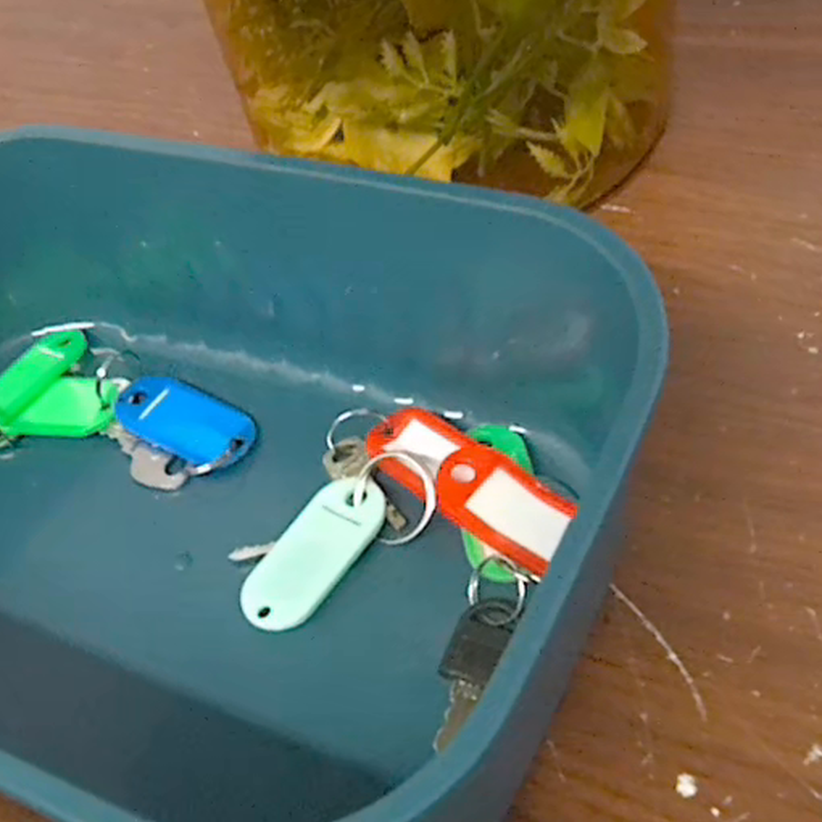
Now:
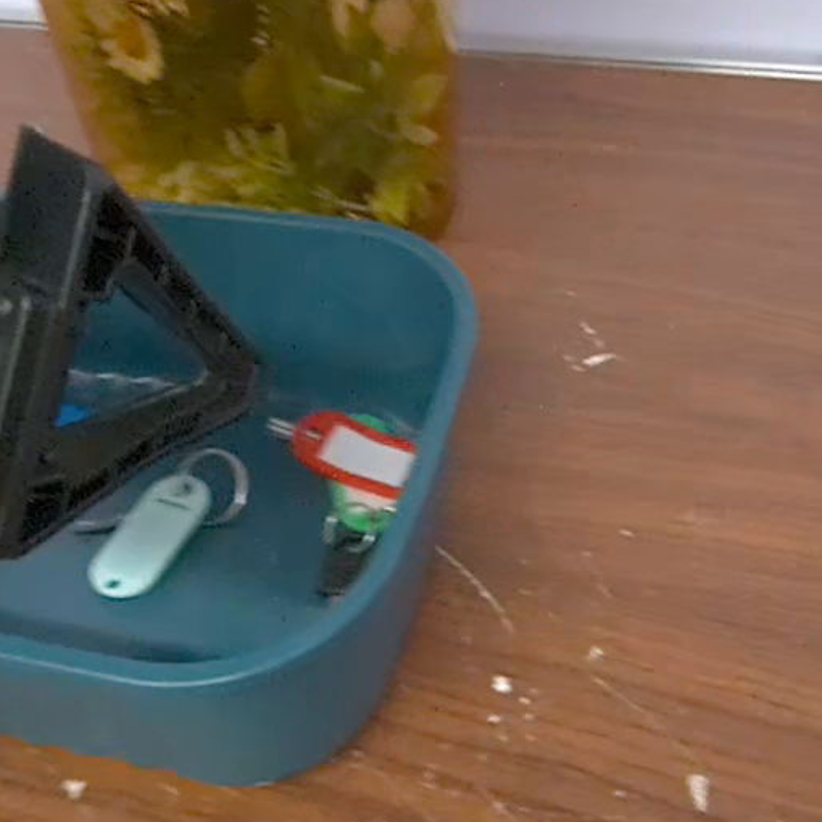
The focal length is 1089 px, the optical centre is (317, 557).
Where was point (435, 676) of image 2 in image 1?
[599, 763]
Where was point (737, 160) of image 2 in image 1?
out of view
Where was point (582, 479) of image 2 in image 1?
[814, 505]
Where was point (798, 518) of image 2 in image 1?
out of view
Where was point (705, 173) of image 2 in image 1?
out of view
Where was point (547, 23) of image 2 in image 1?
out of view
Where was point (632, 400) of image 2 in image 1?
out of view
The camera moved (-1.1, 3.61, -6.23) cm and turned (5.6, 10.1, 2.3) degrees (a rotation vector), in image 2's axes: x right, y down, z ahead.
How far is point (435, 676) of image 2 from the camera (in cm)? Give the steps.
In image 1: (599, 763)
Lens distortion: small, but non-square pixels can throw off triangulation
Depth: about 32.0 cm
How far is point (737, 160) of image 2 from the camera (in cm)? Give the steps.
In image 1: out of view, so can't triangulate
Depth: about 47.2 cm
